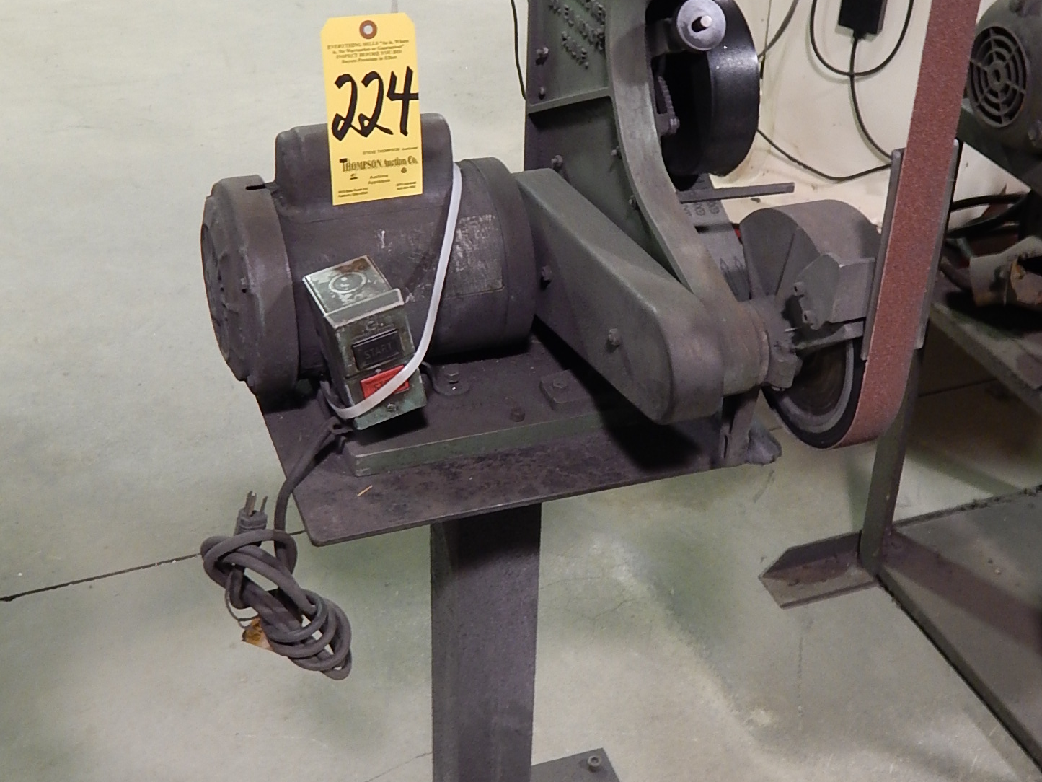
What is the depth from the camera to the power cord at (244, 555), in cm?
119.1
